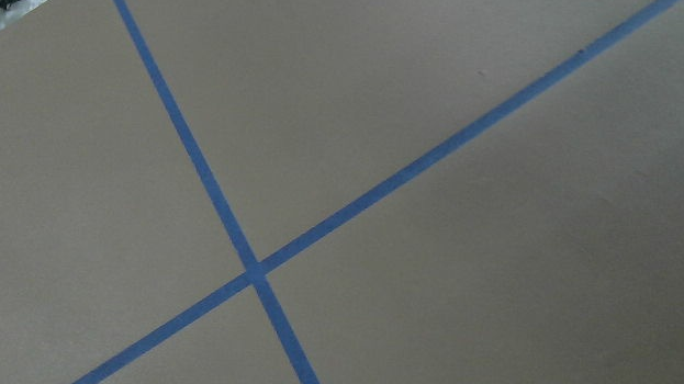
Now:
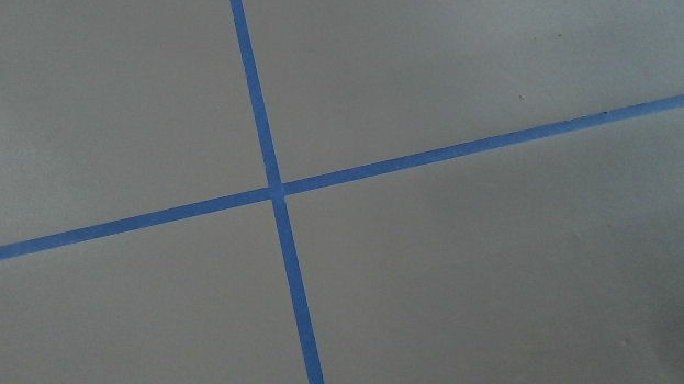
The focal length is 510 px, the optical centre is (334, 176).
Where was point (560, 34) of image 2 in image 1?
out of view
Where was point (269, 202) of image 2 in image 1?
[251, 287]
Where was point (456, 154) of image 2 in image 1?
[432, 160]
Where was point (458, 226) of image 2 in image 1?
[462, 238]
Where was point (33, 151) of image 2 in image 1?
[12, 321]
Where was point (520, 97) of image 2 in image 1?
[481, 73]
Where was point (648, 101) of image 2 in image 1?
[624, 20]
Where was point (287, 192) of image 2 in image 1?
[266, 270]
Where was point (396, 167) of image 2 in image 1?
[373, 199]
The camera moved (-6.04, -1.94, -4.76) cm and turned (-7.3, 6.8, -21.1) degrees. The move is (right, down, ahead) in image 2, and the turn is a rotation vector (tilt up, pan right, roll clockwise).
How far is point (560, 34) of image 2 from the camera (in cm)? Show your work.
Match in image 1: out of view, so can't triangulate
Estimated depth ≈ 42.9 cm
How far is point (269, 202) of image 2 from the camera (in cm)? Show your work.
Match in image 1: (251, 287)
Lens distortion: small
With the camera's turn undone = (251, 287) rotated by (7.3, -6.8, 21.1) degrees = (167, 175)
Disparity in x = 167 - 269 = -102 px
Pixels from centre = 167 - 334 = -167 px
Depth = (focal length × move right - pixels from centre × move ahead) / disparity = (510 × (-6.04) - (-167) × (-4.76)) / (-102) = (-3080.4 - 794.92) / (-102) = -3875.32 / (-102) = 38.0 cm
